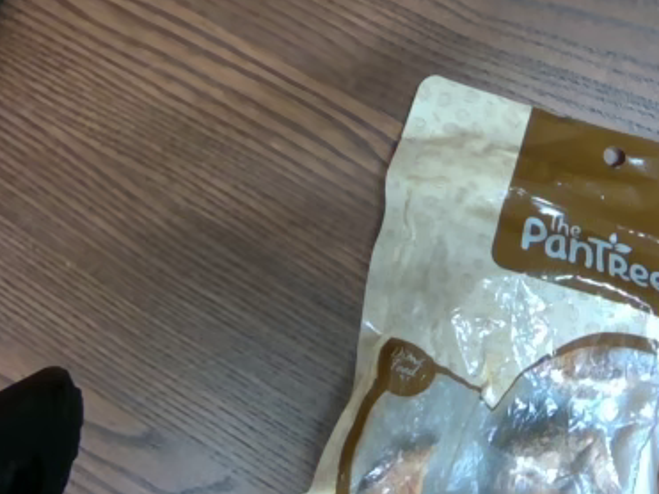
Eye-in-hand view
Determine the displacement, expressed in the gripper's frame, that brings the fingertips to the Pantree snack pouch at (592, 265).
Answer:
Right: 7.5 cm; down: 3.5 cm; forward: 9.7 cm
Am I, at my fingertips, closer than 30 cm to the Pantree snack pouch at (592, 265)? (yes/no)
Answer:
Yes
